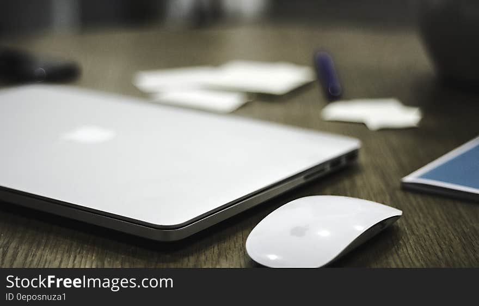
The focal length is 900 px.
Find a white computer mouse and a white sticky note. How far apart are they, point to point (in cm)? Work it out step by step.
White computer mouse: at (317, 230), depth ≈ 50.5 cm
White sticky note: at (261, 77), depth ≈ 90.6 cm
Offset in the image plane ≈ 12.1 cm
Depth offset = 90.6 - 50.5 = 40.1 cm
Straight-line distance = √(offset in the image plane² + depth offset²) = √(12.1² + 40.1²) = 41.9 cm
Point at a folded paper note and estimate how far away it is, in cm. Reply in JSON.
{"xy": [373, 113], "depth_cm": 77.6}
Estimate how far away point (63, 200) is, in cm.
53.9
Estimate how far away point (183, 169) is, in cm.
57.5
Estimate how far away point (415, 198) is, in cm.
59.1
